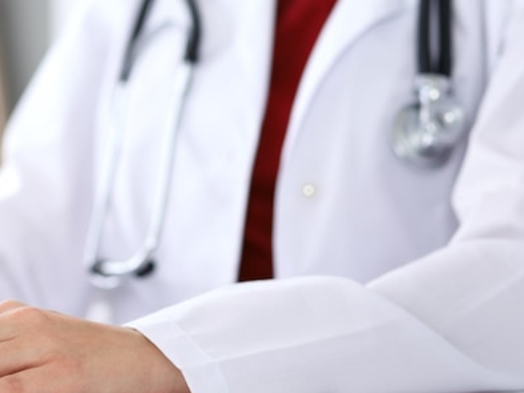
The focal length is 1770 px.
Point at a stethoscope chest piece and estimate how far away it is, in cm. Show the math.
Pixel: (428, 123)
Edge pixels: (416, 163), (442, 75)
Apparent size = sqrt((442 - 416)^2 + (163 - 75)^2) = 92 px
Actual size: about 6.7 cm
Depth = focal length * actual size / apparent size = 1770 * 6.7 / 92 = 128.9 cm
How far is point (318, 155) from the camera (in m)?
1.349
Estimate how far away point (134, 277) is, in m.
1.447
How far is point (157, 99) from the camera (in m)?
1.474
